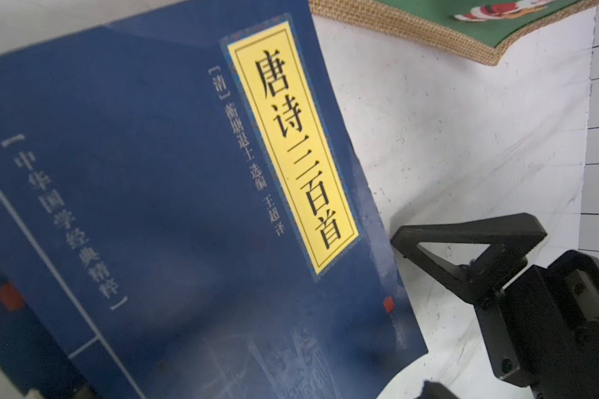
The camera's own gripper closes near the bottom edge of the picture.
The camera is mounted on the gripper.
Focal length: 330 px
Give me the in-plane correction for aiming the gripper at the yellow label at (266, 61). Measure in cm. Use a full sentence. The horizontal and vertical correction to target the yellow label at (266, 61) is 0.5cm to the right and 8.0cm up.
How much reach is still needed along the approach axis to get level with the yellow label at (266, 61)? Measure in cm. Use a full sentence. For the fingertips to be even with the yellow label at (266, 61), the arm must advance 6.4cm.
